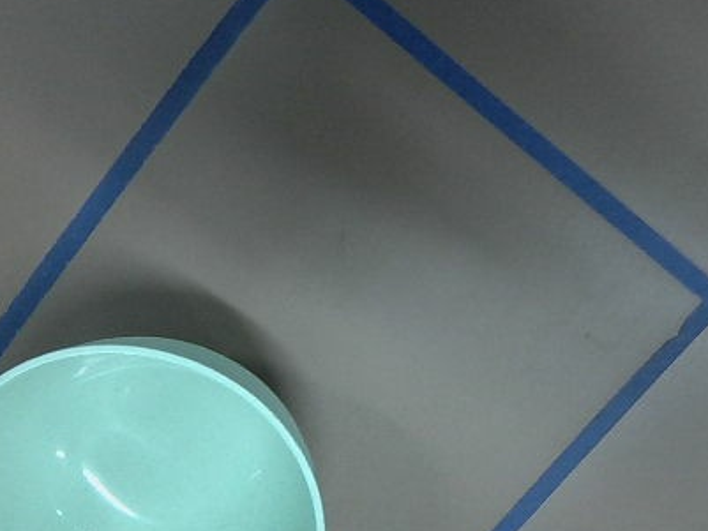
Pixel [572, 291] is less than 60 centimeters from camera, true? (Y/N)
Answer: Y
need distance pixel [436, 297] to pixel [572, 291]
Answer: ~5.9 centimeters
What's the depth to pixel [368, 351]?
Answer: ~36.1 centimeters
